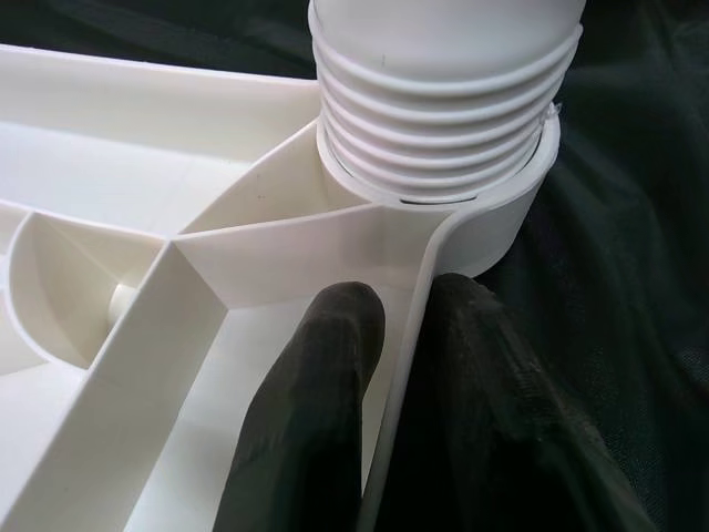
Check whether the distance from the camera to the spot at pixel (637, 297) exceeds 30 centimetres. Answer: No.
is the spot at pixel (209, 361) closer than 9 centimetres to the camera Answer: No.
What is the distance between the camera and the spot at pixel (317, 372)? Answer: 6.3 centimetres.
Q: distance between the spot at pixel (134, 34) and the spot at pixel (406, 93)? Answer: 21.9 centimetres.
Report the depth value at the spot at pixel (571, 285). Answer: 12.3 centimetres.
